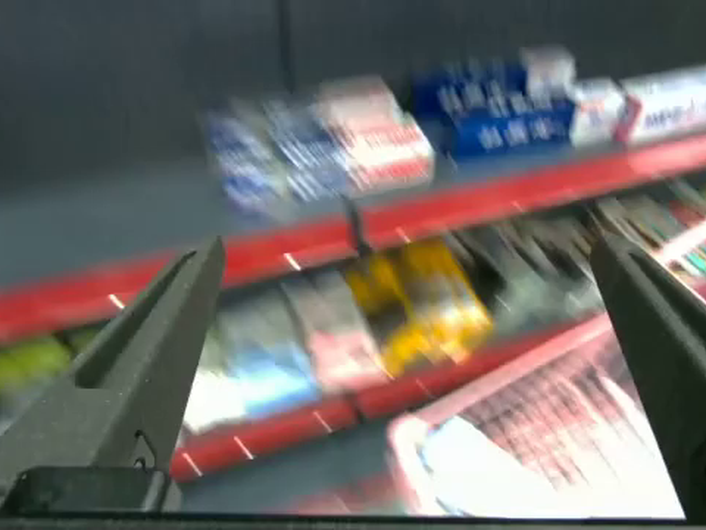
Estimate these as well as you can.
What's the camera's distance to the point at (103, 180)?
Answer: It's about 21.8 inches away.
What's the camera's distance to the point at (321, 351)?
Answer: It's about 32.2 inches away.
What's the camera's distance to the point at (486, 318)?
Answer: It's about 32.8 inches away.
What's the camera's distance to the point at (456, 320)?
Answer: It's about 32.9 inches away.
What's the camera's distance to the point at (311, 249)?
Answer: It's about 19.7 inches away.
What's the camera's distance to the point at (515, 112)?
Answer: It's about 21.1 inches away.
